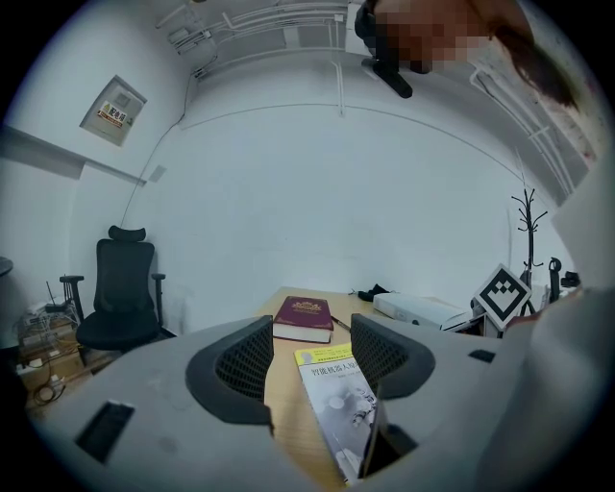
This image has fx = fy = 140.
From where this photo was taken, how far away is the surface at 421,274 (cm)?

About 78.9 cm.

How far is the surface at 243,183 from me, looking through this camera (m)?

About 0.887 m.

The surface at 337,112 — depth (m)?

About 0.858 m.

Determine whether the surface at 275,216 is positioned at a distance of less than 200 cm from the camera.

Yes.

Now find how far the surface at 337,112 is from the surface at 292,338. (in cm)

About 136.5 cm.

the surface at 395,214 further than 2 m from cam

No.

